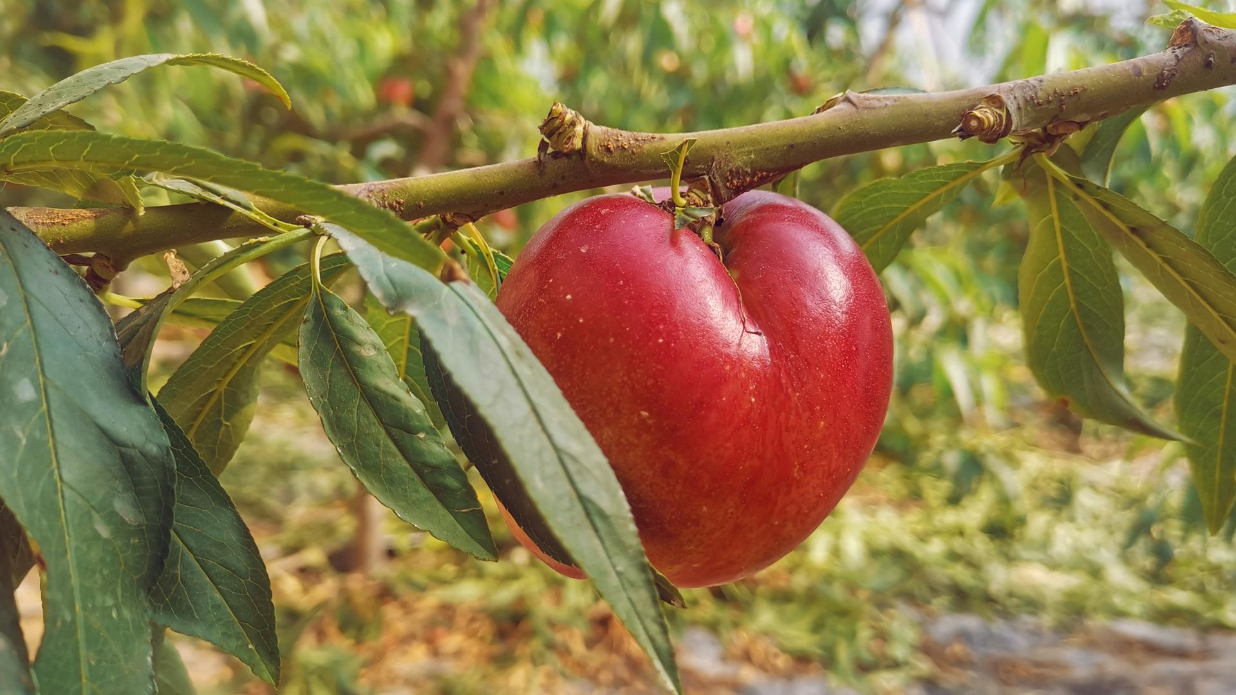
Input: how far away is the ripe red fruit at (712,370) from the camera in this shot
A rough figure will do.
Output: 23 centimeters.
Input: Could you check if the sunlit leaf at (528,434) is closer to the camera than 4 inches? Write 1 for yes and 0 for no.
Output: 0
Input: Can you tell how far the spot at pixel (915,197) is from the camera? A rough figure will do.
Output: 33 centimeters.
